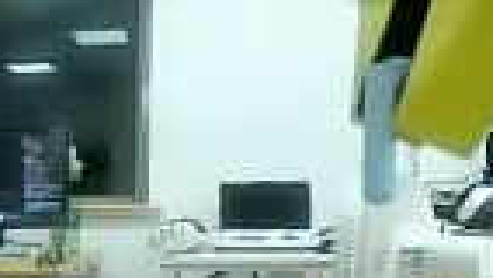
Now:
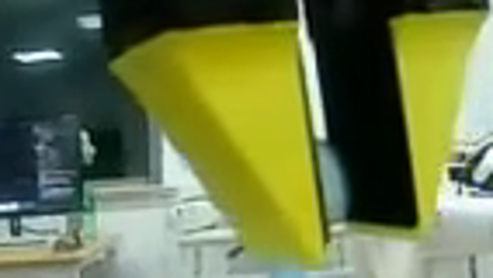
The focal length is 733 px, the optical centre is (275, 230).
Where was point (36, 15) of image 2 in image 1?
[32, 27]
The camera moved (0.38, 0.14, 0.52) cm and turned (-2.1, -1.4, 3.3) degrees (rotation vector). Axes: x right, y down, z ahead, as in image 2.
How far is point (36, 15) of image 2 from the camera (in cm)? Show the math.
In image 1: (32, 27)
Lens distortion: too large to triangulate
Depth ~ 287.9 cm
